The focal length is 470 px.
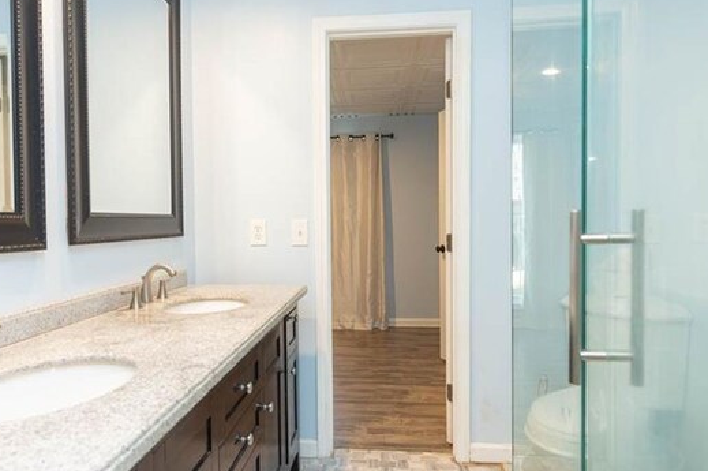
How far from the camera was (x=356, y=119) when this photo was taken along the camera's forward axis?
498 cm

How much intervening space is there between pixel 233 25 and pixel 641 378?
214 cm

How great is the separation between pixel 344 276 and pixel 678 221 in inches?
143

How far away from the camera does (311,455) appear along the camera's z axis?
225 cm

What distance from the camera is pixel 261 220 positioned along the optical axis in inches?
88.2

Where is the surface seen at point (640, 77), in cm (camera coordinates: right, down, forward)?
(84, -46, 144)

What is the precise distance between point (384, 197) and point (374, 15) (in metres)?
2.83

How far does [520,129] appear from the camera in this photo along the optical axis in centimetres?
170

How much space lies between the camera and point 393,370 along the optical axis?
141 inches

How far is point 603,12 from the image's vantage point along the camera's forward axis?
4.09 ft

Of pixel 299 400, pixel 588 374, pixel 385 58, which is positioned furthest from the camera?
pixel 385 58

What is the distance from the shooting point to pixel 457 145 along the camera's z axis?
220 centimetres

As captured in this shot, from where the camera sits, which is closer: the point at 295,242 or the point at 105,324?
the point at 105,324

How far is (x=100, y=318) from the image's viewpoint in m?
1.34

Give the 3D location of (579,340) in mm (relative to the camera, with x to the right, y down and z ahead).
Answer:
(501, 235, 1080)

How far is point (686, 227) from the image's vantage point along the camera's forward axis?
56.1 inches

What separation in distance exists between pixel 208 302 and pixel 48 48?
96 cm

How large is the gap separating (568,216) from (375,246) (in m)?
3.64

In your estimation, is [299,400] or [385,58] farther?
[385,58]

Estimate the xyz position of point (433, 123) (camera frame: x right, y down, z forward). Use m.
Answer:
(0.81, -1.15, 4.90)

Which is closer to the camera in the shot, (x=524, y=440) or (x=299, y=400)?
(x=524, y=440)

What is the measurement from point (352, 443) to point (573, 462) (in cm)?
136

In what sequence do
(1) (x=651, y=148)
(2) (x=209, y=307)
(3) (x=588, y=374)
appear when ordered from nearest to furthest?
(3) (x=588, y=374), (1) (x=651, y=148), (2) (x=209, y=307)
